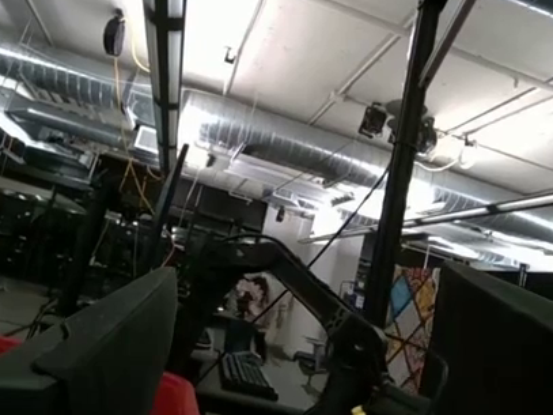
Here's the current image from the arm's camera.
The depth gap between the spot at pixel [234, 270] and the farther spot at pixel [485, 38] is 2.2 meters.
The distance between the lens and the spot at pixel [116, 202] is 1.3 meters.
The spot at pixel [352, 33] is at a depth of 3.1 meters.
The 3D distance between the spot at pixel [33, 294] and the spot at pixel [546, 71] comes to 5.9 meters.
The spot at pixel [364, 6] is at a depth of 2.8 meters.
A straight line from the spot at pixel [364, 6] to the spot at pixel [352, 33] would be 0.3 meters long.
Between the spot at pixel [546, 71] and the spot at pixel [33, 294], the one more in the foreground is the spot at pixel [546, 71].
